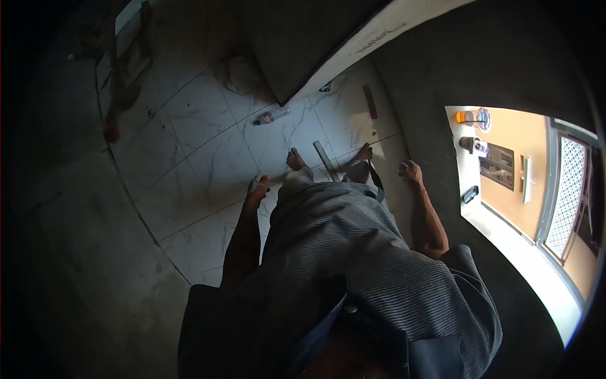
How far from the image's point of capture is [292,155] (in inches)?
50.13

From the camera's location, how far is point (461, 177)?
691 mm

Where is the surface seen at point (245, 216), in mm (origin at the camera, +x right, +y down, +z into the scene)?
(-163, 47, 482)

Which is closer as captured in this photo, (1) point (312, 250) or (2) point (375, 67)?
(1) point (312, 250)

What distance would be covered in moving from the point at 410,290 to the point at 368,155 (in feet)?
4.08

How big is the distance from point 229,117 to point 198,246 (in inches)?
48.54

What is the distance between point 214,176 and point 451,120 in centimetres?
154.9

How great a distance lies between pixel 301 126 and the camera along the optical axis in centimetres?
121.3

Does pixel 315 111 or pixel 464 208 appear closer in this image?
pixel 464 208

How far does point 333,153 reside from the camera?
4.152 ft

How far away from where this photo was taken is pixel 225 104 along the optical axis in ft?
3.85

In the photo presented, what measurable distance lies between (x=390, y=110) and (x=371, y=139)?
24.5 centimetres

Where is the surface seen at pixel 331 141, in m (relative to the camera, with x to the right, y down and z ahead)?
(0.154, -0.371, 1.250)

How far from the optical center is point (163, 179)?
1.45m

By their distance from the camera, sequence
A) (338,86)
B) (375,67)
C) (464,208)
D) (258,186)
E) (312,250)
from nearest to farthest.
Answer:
(312,250) → (258,186) → (464,208) → (375,67) → (338,86)

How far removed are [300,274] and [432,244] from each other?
297 mm

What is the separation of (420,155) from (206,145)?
1.50 meters

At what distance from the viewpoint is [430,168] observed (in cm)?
95.5

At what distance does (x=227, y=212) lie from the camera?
4.775 ft

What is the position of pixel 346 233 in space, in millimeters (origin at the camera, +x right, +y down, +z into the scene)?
(56, 54, 282)

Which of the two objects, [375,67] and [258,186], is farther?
[375,67]

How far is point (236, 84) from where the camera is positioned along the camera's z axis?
3.564 feet

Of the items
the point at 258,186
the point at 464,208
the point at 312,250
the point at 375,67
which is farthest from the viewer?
the point at 375,67
